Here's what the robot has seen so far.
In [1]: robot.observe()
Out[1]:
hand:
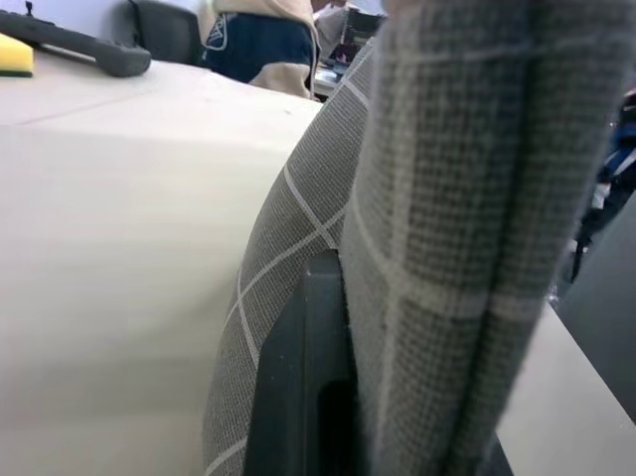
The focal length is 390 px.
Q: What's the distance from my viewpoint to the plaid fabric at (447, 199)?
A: 4.8 cm.
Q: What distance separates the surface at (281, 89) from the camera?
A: 93.0 cm.
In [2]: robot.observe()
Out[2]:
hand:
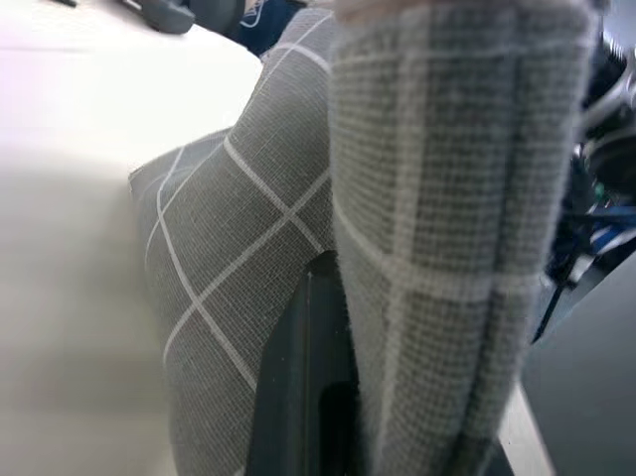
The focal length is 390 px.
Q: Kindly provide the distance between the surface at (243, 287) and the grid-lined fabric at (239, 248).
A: 1.1 cm.
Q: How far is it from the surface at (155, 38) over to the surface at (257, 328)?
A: 49.3 cm.
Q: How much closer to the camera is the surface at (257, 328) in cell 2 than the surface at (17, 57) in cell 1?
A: 29.2 cm.
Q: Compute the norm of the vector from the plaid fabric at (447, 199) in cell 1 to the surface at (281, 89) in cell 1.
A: 95.5 cm.
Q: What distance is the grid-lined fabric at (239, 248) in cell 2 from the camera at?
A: 10.2 cm.
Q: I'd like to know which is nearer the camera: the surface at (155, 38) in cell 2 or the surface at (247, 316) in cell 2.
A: The surface at (247, 316) in cell 2.
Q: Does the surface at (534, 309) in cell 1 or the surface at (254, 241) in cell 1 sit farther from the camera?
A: The surface at (254, 241) in cell 1.
